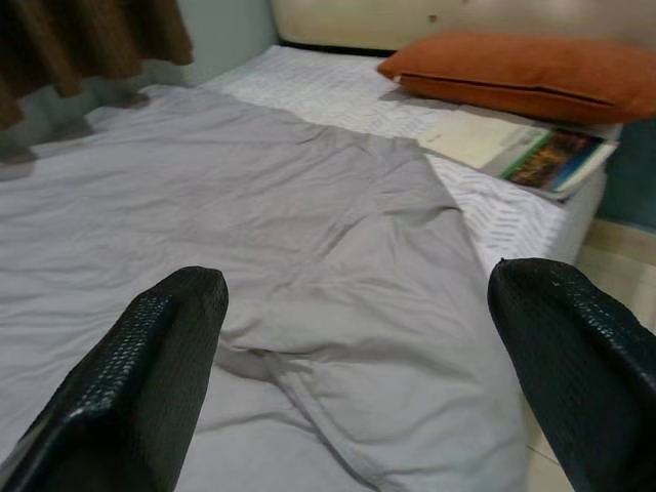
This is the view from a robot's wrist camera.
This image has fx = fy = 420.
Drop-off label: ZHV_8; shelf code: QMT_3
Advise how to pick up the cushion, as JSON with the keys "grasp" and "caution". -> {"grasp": "Pinch the soft edge or close the jaws around a corner, then lift slowly.", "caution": "Avoid dragging it, as that could shift the things underneath."}
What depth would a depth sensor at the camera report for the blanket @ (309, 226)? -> 56.7 centimetres
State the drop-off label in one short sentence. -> The drop-off label is ZHV_8.
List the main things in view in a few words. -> Bed, grey sheet, orange cushion, books or magazines, brown curtain, gripper fingers.
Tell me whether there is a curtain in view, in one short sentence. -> Yes, part of a brown curtain is in view.
